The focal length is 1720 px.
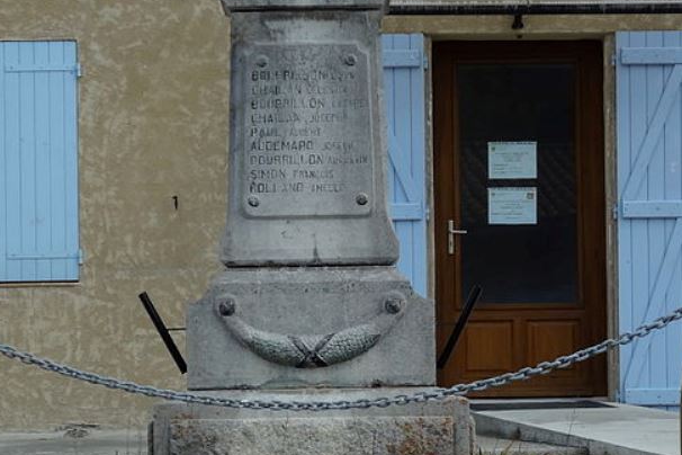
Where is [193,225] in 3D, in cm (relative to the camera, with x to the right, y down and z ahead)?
(-91, -1, 1054)

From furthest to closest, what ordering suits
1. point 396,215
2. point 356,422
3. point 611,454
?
point 396,215 > point 611,454 > point 356,422

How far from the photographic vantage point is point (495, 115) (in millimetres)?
10829

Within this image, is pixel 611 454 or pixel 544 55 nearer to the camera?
pixel 611 454

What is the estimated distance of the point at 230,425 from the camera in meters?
5.58

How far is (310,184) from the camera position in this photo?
601cm

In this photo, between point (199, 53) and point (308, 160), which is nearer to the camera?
point (308, 160)

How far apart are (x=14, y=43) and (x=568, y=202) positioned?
3574 mm

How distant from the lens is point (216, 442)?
5577 millimetres

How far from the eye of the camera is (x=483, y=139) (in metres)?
10.8

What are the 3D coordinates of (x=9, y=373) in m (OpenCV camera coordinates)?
(-2.03, 0.89, 10.51)

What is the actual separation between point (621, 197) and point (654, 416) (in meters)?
1.57

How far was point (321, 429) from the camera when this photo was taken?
559cm

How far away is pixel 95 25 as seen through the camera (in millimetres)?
10538

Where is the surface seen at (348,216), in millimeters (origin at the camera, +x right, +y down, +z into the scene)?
(26, -37, 6017)

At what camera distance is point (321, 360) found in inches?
230

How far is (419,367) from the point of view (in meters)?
5.89

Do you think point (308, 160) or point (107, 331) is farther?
point (107, 331)

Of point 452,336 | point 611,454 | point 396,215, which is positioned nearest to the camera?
point 452,336

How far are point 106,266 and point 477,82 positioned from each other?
2587 mm

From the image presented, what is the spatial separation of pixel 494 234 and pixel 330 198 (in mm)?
4879

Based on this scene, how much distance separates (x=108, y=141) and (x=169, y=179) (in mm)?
436

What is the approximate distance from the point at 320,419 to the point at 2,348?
105cm
